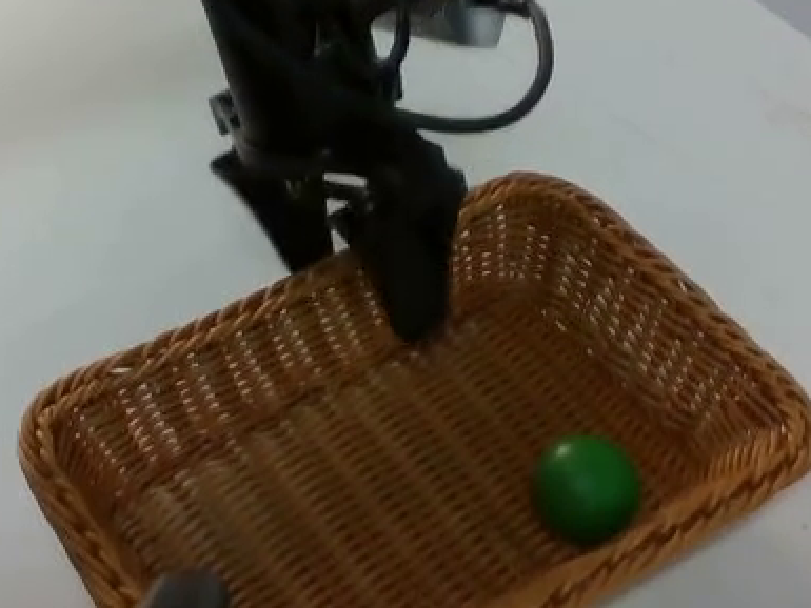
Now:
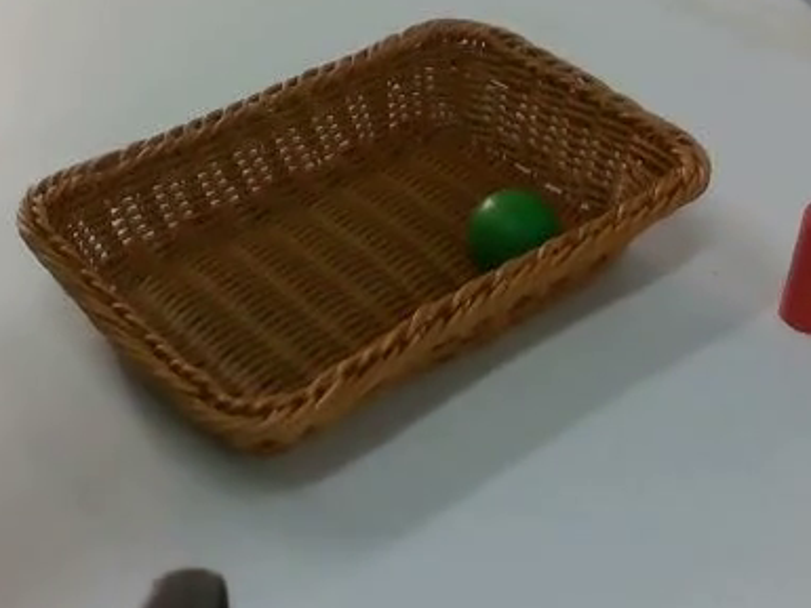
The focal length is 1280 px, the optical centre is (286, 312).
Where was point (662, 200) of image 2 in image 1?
[764, 484]
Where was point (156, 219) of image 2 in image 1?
[179, 416]
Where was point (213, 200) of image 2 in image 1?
[245, 390]
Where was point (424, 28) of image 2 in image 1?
[503, 185]
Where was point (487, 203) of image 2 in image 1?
[561, 447]
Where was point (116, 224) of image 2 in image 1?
[133, 424]
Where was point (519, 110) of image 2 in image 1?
[601, 293]
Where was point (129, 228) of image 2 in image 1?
[147, 427]
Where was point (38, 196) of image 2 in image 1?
[44, 413]
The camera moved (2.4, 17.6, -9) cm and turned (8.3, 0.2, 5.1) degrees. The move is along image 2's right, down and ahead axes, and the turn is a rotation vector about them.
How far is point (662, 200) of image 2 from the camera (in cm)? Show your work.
In image 1: (764, 484)
Lens distortion: small
Corrected for the turn = (764, 484) rotated by (-8.3, -0.2, -5.1) degrees = (794, 632)
Parallax in y = 632 - 200 = 432 px
Pixels from centre = 632 - 312 = 320 px
Depth = (focal length * move down - pixels from centre * move ahead) / parallax = (1280 * 17.6 - 320 * (-9)) / 432 = (22528 - (-2880)) / 432 = 25408 / 432 = 58.8 cm
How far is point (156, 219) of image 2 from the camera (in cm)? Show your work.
In image 1: (179, 416)
Lens distortion: small
Corrected for the turn = (179, 416) rotated by (-8.3, -0.2, -5.1) degrees = (190, 616)
Parallax in y = 616 - 219 = 397 px
Pixels from centre = 616 - 312 = 304 px
Depth = (focal length * move down - pixels from centre * move ahead) / parallax = (1280 * 17.6 - 304 * (-9)) / 397 = (22528 - (-2736)) / 397 = 25264 / 397 = 63.6 cm
